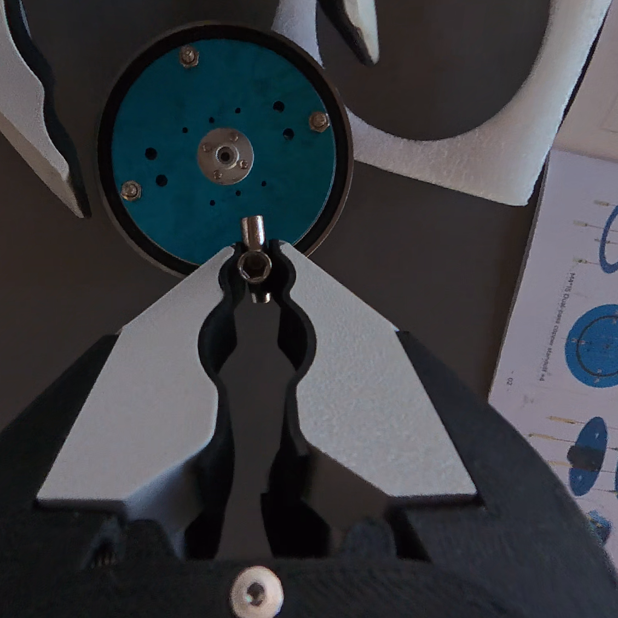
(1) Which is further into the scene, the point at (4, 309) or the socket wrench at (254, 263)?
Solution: The point at (4, 309).
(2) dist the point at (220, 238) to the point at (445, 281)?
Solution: 4.1 inches.
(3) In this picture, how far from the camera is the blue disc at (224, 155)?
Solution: 6.1 inches.
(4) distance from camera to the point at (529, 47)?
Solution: 7.5 inches.
